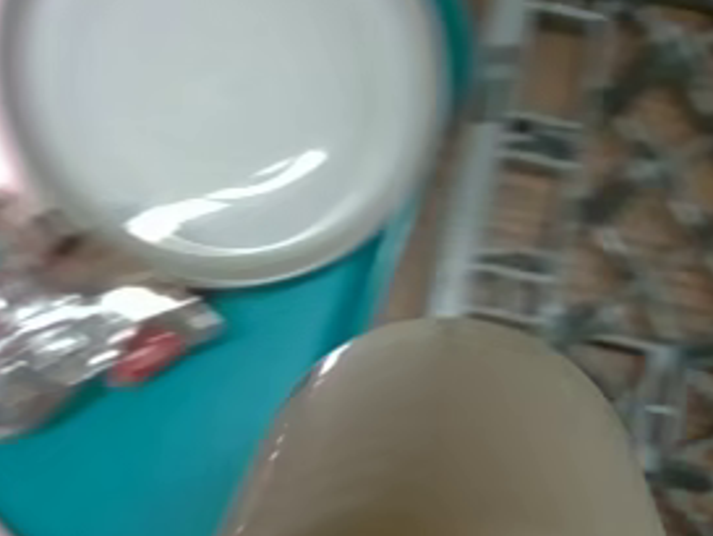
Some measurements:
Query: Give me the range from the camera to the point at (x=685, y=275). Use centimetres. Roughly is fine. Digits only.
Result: 38
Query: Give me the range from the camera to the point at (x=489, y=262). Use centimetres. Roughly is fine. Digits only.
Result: 38
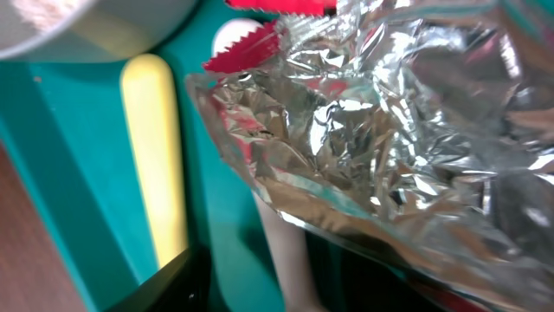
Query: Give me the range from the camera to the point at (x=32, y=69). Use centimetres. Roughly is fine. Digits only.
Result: 13
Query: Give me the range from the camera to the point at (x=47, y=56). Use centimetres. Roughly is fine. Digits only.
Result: 8
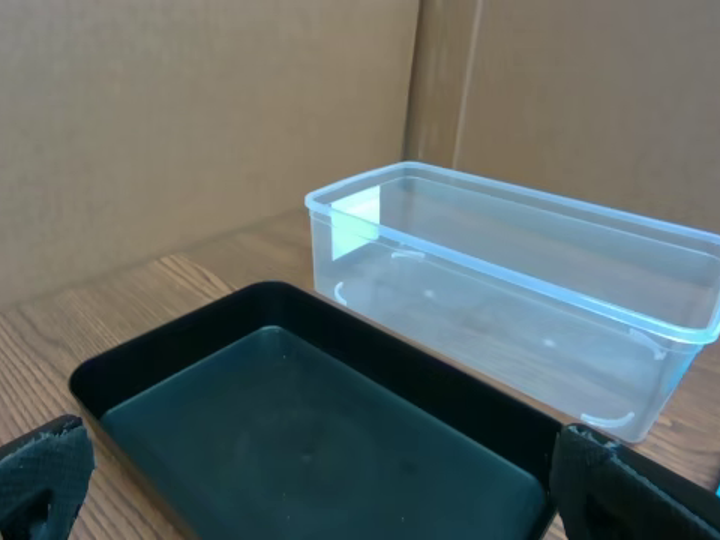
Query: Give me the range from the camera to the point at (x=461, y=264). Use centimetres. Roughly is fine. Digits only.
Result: 35
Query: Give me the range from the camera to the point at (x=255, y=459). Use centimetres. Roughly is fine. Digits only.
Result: 30
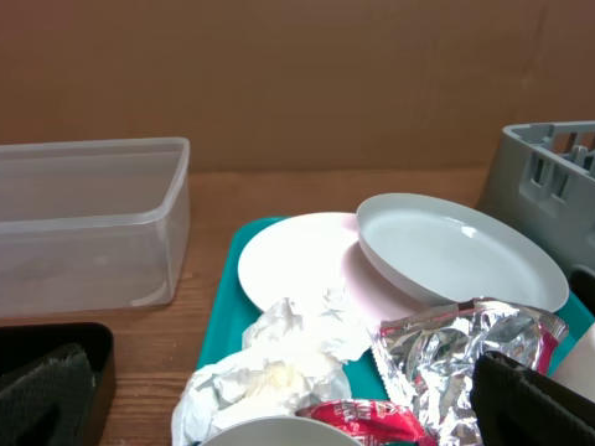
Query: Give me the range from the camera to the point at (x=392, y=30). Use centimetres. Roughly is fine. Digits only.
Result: 54
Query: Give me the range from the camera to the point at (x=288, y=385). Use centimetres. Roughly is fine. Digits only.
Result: 24
